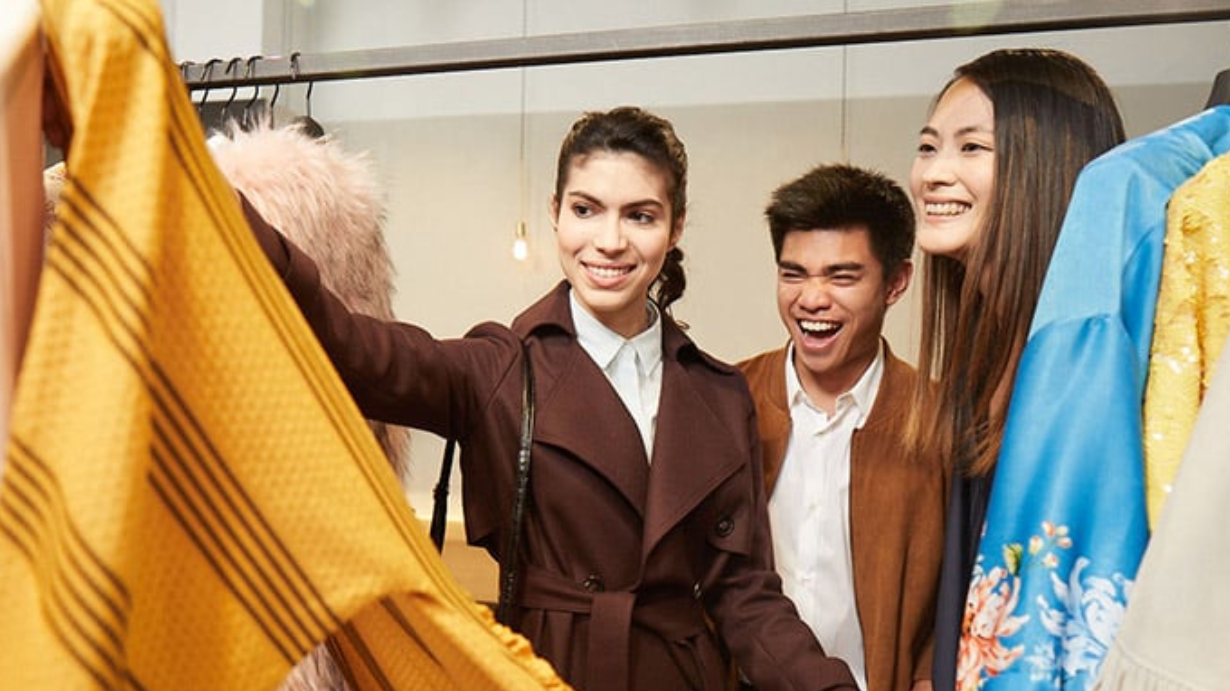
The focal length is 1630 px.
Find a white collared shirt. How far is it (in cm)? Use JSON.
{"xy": [820, 514], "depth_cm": 192.7}
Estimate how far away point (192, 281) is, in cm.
103.5
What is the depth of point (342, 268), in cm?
170.7
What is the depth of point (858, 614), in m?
1.91
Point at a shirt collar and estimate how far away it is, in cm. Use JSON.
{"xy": [852, 397], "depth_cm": 198.9}
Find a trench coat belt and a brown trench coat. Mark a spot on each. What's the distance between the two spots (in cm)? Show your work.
Trench coat belt: at (612, 630), depth ≈ 161.4 cm
Brown trench coat: at (614, 523), depth ≈ 165.3 cm
Offset in the image plane ≈ 10.3 cm
Depth offset = 165.3 - 161.4 = 3.9 cm
Straight-line distance = √(offset in the image plane² + depth offset²) = √(10.3² + 3.9²) = 11.0 cm
